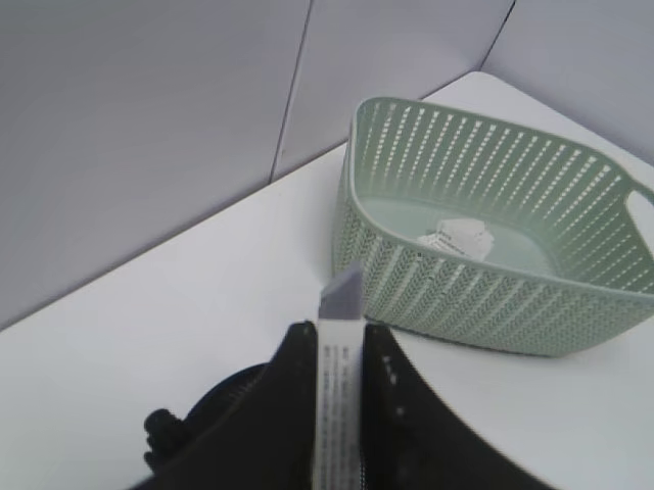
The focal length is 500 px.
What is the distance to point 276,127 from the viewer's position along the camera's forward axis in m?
0.358

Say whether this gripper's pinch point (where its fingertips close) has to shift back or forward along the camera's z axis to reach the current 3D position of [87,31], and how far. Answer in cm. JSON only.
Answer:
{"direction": "forward", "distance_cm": 8.0}

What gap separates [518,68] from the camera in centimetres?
65.6

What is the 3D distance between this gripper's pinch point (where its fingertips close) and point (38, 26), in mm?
163

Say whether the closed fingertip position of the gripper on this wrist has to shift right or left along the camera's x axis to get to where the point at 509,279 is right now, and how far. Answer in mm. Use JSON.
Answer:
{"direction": "right", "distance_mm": 95}

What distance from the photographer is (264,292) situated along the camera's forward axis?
12.83 inches

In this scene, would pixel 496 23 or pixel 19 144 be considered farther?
pixel 496 23

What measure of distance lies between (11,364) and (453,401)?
0.243 m

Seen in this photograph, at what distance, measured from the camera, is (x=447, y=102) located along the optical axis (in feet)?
1.913

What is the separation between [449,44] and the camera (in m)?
0.530

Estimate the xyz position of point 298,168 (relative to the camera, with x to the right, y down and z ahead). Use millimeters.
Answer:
(-24, -50, 426)

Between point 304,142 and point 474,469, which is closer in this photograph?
point 474,469

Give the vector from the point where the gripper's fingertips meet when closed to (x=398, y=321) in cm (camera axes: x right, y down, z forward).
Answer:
(4.4, 2.9, 20.4)

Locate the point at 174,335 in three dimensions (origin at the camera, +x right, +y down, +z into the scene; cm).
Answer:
(-8.8, 6.2, 28.9)

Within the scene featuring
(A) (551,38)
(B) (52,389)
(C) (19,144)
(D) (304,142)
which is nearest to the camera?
(C) (19,144)

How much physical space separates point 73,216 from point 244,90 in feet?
0.395

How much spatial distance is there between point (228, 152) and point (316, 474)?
25.4cm

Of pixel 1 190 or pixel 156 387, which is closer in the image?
pixel 1 190

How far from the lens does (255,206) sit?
378mm

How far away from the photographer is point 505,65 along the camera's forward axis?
2.184 ft

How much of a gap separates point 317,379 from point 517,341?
244mm

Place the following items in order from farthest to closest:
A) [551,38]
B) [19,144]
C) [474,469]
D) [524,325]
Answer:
1. [551,38]
2. [524,325]
3. [19,144]
4. [474,469]

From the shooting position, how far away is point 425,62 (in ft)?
1.664

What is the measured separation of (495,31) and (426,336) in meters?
0.459

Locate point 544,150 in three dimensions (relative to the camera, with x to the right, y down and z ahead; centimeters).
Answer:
(17.0, -6.0, 39.6)

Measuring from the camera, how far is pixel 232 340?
29.7 centimetres

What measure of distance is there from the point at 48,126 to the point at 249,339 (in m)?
0.157
